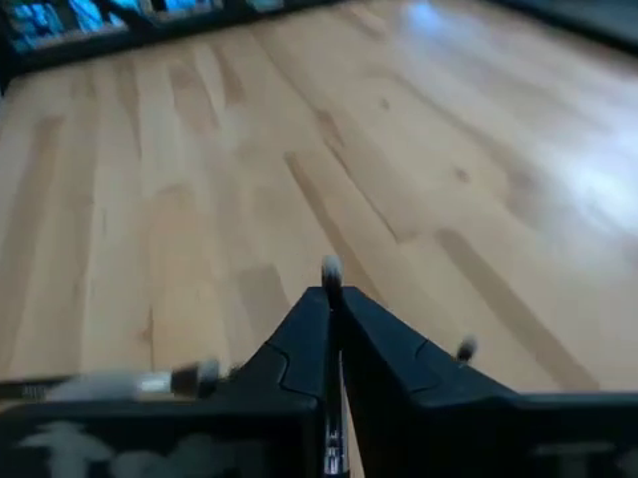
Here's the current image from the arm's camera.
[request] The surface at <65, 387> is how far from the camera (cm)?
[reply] Maybe 24.0 cm.
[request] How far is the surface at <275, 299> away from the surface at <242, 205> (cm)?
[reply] Best guess: 10.8 cm.
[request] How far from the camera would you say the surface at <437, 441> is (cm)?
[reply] Depth: 5.3 cm.
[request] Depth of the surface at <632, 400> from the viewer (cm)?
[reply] Its depth is about 3.7 cm.
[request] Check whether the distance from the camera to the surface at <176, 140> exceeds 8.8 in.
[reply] Yep
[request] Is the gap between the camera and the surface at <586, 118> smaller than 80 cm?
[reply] Yep
